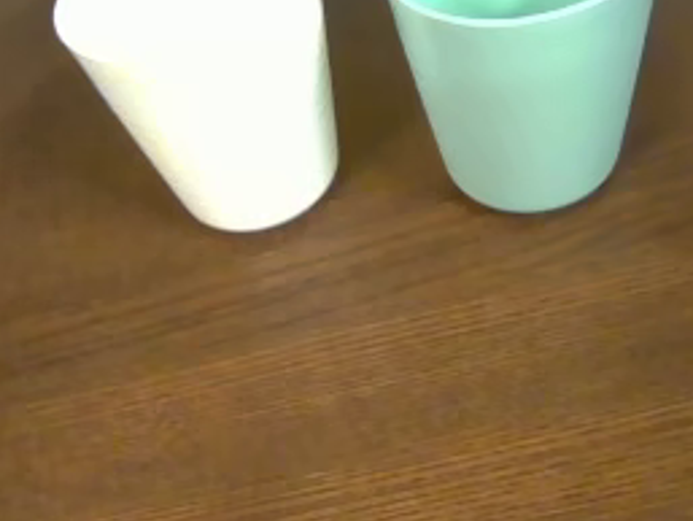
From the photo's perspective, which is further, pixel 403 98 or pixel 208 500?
pixel 403 98

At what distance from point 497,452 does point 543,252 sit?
0.069 meters

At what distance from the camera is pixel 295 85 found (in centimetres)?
25.8

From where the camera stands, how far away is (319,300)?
0.278 m

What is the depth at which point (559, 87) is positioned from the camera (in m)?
0.228

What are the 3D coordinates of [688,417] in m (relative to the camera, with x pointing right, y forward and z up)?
(0.090, 0.226, -0.041)

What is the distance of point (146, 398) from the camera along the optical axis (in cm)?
26.9

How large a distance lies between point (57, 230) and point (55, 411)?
79 millimetres

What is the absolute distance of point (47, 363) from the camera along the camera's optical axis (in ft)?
0.938

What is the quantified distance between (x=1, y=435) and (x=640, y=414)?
0.189m

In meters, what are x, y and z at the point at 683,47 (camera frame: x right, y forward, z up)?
(0.123, 0.316, 0.078)

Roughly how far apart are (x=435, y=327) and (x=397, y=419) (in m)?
0.032

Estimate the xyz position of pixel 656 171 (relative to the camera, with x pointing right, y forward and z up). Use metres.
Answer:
(0.101, 0.282, 0.029)

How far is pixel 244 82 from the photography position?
24.5cm

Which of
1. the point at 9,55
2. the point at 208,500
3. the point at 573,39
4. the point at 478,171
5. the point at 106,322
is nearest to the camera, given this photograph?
the point at 573,39

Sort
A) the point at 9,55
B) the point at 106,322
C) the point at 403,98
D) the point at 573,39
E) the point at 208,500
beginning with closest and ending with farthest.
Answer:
the point at 573,39 → the point at 208,500 → the point at 106,322 → the point at 403,98 → the point at 9,55

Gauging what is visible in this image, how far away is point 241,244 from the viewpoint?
0.301 m

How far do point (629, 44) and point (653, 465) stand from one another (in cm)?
11.0

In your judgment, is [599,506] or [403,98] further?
[403,98]

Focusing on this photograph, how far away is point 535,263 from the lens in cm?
26.9

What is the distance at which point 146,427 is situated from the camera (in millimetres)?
261

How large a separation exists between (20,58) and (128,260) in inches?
6.05
